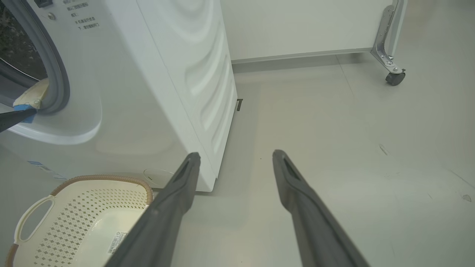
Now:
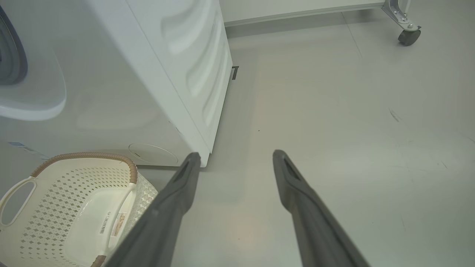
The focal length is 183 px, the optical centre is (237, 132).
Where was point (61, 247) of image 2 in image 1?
[69, 265]
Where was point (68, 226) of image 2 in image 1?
[77, 244]
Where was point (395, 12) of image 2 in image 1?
[382, 56]
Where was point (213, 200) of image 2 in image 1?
[218, 223]
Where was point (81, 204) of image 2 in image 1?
[91, 224]
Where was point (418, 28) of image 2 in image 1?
[402, 71]
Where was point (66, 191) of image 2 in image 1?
[79, 210]
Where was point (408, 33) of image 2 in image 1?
[393, 75]
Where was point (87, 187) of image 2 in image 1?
[98, 206]
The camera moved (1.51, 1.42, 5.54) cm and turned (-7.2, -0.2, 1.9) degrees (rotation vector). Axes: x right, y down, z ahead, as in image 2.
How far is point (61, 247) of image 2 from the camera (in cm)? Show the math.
In image 1: (69, 265)
Lens distortion: too large to triangulate
Depth ≈ 41.3 cm
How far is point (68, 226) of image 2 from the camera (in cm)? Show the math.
In image 1: (77, 244)
Lens distortion: too large to triangulate
Depth ≈ 44.1 cm
